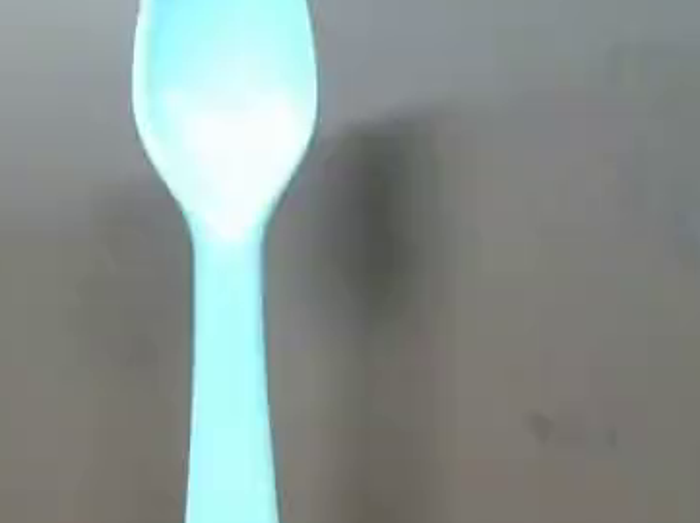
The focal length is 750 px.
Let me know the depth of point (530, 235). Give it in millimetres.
183 mm.

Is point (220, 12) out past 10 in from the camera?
No.

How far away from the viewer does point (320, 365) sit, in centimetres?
19.1 cm.

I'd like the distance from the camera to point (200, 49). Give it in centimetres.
13.5 cm.

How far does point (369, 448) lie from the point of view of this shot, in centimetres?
19.2 cm.

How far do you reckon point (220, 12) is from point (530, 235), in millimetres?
89 mm.

